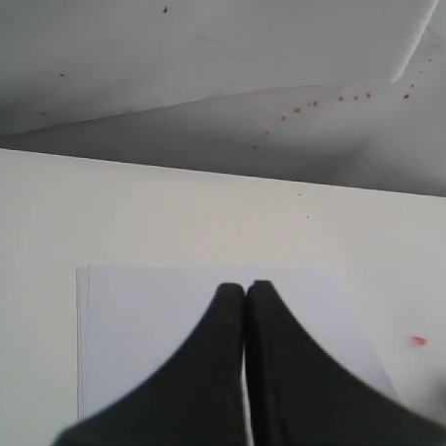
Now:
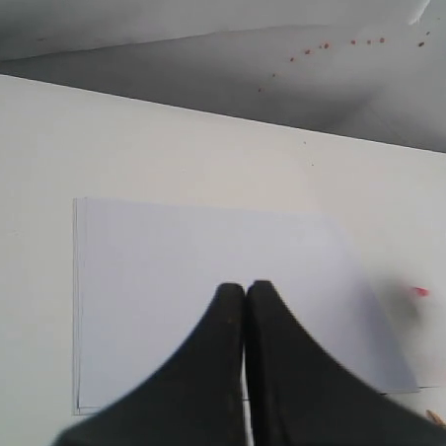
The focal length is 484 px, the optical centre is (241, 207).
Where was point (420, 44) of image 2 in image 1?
[406, 97]
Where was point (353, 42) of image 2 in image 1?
[341, 99]
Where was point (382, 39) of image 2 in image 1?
[368, 95]
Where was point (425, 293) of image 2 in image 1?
[424, 342]
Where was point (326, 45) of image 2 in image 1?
[314, 103]
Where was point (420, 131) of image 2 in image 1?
[414, 177]
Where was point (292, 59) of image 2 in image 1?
[283, 118]
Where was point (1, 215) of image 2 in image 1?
[6, 288]
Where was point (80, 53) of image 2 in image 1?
[81, 124]
